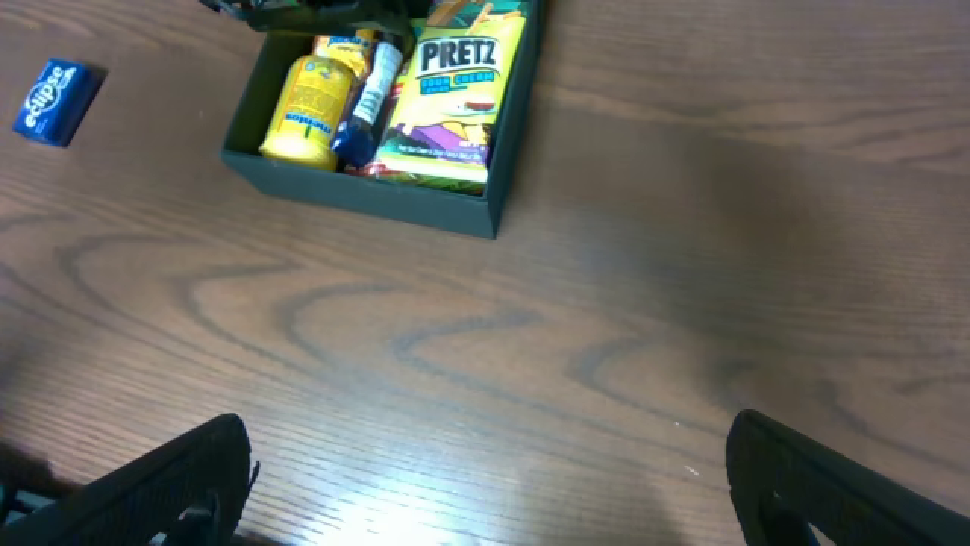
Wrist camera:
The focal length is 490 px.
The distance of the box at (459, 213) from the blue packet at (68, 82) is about 39 cm.
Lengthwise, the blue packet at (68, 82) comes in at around 8 cm.
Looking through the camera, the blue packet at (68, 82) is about 44 cm away.
